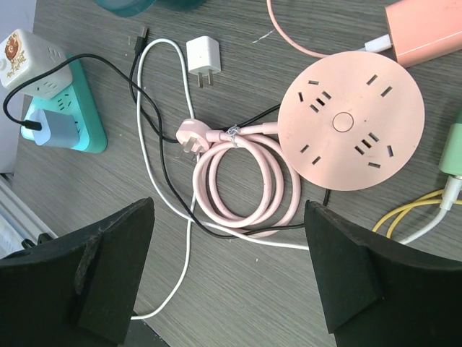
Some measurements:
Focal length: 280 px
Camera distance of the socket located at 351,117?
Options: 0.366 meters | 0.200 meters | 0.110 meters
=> 0.200 meters
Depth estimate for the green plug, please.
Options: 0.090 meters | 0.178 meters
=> 0.178 meters
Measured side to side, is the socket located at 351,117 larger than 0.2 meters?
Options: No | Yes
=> No
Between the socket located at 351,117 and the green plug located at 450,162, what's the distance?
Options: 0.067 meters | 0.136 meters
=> 0.067 meters
